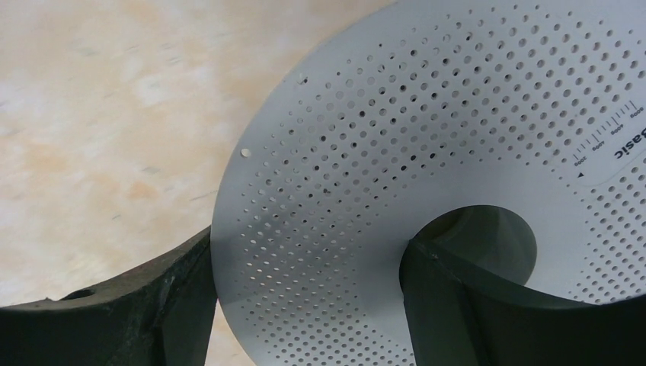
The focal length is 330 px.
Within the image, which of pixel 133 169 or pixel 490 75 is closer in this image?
pixel 490 75

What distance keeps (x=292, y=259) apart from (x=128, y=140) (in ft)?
0.374

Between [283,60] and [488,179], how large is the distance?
106 mm

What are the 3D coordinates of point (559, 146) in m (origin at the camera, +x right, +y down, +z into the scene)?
(0.076, -0.013, 0.105)

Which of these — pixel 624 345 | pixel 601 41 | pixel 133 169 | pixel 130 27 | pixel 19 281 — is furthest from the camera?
pixel 19 281

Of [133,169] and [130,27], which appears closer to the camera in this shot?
[130,27]

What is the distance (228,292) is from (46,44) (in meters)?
0.145

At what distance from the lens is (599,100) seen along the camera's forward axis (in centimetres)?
9.8

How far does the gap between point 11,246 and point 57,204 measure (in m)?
0.041

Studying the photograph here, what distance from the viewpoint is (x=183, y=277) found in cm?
8.7

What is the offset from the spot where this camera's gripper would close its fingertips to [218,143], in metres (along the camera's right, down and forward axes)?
(-0.051, -0.042, 0.023)

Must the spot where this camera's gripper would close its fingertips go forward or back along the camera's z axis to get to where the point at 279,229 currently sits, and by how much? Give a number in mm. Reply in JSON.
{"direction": "back", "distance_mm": 38}

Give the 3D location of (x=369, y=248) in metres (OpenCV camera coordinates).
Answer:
(0.016, 0.022, 0.116)

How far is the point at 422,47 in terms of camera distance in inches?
3.55

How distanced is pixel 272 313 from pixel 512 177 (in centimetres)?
9.8

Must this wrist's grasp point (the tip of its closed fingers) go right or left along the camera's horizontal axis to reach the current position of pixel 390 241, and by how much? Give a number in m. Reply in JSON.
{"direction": "right", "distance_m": 0.028}

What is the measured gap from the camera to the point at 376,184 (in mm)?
107

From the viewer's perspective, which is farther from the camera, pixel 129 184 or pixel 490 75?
pixel 129 184

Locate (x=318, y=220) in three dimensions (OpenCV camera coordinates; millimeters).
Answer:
(-2, 12, 110)

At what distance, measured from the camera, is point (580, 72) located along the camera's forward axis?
0.095 m

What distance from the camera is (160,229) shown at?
0.620ft

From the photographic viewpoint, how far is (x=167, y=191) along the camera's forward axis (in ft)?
0.590

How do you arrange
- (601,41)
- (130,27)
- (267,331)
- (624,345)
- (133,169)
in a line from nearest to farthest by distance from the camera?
(624,345) → (601,41) → (267,331) → (130,27) → (133,169)

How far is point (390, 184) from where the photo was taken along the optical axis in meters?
0.107

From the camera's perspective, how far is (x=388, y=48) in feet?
0.295

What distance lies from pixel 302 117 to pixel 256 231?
0.136 feet

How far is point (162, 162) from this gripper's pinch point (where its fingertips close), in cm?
9.1
